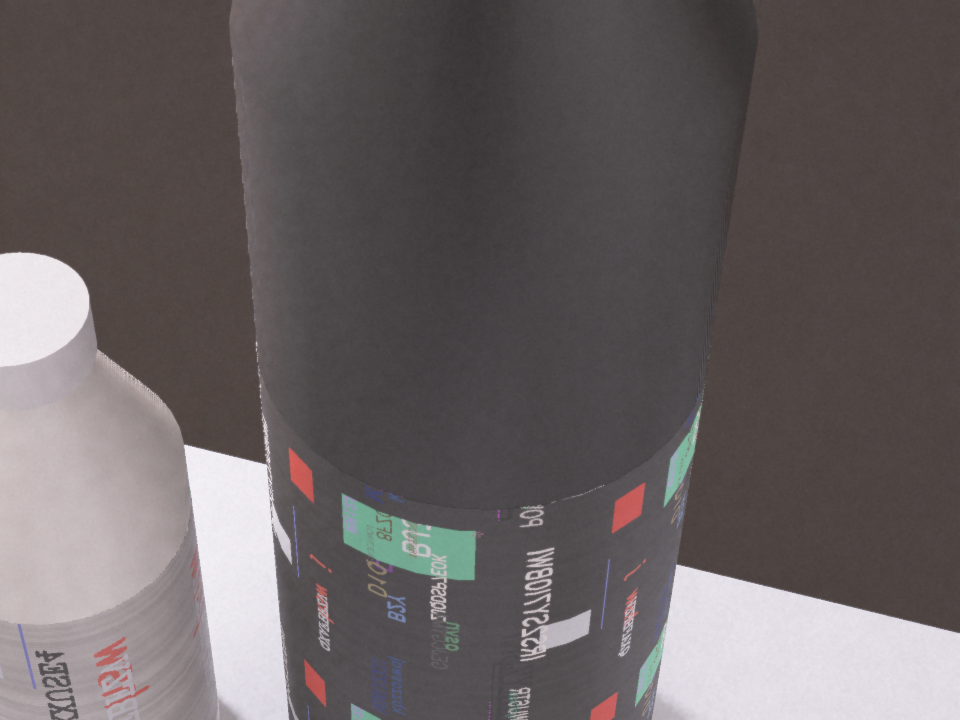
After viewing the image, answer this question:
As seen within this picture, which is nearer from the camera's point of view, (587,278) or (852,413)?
(587,278)

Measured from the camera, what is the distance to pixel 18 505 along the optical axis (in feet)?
1.349

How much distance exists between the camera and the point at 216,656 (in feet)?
1.761

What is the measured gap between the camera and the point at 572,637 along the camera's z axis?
413mm

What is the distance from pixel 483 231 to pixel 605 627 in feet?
0.402

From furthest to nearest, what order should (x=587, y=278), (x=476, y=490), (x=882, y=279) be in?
(x=882, y=279) → (x=476, y=490) → (x=587, y=278)

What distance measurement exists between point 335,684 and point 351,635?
2.4cm

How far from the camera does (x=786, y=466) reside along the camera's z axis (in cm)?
106.7

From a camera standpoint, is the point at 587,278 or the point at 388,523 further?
the point at 388,523

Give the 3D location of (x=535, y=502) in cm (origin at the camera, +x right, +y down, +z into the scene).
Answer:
(1.0, 2.6, 37.5)

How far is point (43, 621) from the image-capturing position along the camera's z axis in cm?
42.8

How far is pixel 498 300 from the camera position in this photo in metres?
0.334

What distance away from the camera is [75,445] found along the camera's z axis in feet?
1.347

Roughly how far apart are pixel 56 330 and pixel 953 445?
699 mm

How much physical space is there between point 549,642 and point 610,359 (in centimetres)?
8.1

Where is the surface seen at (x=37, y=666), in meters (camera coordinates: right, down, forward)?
(-0.094, 0.065, 0.440)

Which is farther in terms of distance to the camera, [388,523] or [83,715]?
[83,715]

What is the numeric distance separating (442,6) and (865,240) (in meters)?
0.656

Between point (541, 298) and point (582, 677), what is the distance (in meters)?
0.119

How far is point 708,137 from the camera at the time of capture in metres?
0.330

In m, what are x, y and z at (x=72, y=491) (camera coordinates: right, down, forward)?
(-0.081, 0.026, 0.413)

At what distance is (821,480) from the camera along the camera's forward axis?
1.067m

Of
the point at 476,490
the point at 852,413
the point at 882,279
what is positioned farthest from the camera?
the point at 852,413
